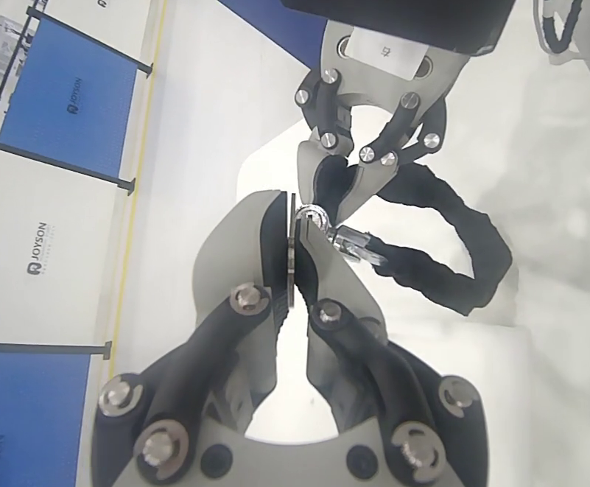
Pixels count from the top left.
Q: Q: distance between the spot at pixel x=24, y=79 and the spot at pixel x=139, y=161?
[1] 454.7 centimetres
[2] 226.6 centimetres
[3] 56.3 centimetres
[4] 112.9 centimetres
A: [4]
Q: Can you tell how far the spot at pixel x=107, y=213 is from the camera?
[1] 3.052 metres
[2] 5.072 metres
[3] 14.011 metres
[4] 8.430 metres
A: [1]
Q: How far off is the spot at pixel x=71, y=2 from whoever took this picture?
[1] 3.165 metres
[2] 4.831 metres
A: [1]
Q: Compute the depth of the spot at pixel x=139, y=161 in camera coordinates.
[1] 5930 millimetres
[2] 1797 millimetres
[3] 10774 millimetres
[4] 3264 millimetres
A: [4]
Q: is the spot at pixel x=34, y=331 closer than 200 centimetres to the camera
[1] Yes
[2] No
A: [2]
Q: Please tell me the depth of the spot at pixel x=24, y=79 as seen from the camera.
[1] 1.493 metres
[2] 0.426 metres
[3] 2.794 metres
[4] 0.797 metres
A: [3]
